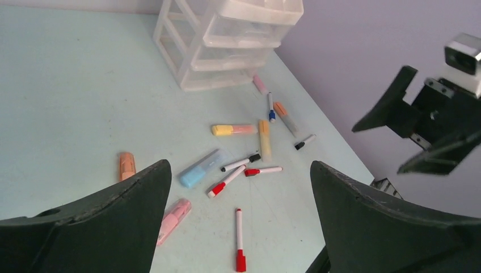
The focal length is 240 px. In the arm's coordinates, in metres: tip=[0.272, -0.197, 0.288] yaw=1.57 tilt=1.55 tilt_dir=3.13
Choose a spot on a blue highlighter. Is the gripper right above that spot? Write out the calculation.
Blue highlighter: at (195, 172)
Spot straight below the gripper: (145, 258)
Offset right in the picture ≈ 0.051 m
Offset up in the picture ≈ 0.143 m
Picture right, in the arm's axes = (cos(yaw), sin(yaw)) = (cos(1.57), sin(1.57)) = (0.001, 1.000)
Picture up, in the arm's axes = (-sin(yaw), cos(yaw)) = (-1.000, 0.001)
Move = offset right · picture right + offset up · picture up = 0.051 · (0.001, 1.000) + 0.143 · (-1.000, 0.001) = (-0.143, 0.051) m
Goal = tip + move = (0.272, -0.197) + (-0.143, 0.051) = (0.129, -0.146) m
Length of the move = √((-0.143)² + 0.051²) = 0.152 m
Lined up (within 0.02 m)? 0.152 ≥ 0.02, so no
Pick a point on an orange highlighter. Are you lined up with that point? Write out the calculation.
Orange highlighter: at (126, 157)
Spot straight below the gripper: (145, 258)
Offset right in the picture ≈ -0.066 m
Offset up in the picture ≈ 0.138 m
Picture right, in the arm's axes = (cos(yaw), sin(yaw)) = (cos(1.57), sin(1.57)) = (0.001, 1.000)
Picture up, in the arm's axes = (-sin(yaw), cos(yaw)) = (-1.000, 0.001)
Move = offset right · picture right + offset up · picture up = -0.066 · (0.001, 1.000) + 0.138 · (-1.000, 0.001) = (-0.138, -0.066) m
Goal = tip + move = (0.272, -0.197) + (-0.138, -0.066) = (0.134, -0.263) m
Length of the move = √((-0.138)² + (-0.066)²) = 0.153 m
Lined up (within 0.02 m)? 0.153 ≥ 0.02, so no
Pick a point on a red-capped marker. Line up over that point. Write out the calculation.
Red-capped marker: at (251, 172)
Spot straight below the gripper: (145, 258)
Offset right in the picture ≈ 0.171 m
Offset up in the picture ≈ 0.180 m
Picture right, in the arm's axes = (cos(yaw), sin(yaw)) = (cos(1.57), sin(1.57)) = (0.001, 1.000)
Picture up, in the arm's axes = (-sin(yaw), cos(yaw)) = (-1.000, 0.001)
Move = offset right · picture right + offset up · picture up = 0.171 · (0.001, 1.000) + 0.180 · (-1.000, 0.001) = (-0.180, 0.171) m
Goal = tip + move = (0.272, -0.197) + (-0.180, 0.171) = (0.092, -0.026) m
Length of the move = √((-0.180)² + 0.171²) = 0.248 m
Lined up before moving (within 0.02 m)? 0.248 ≥ 0.02, so no
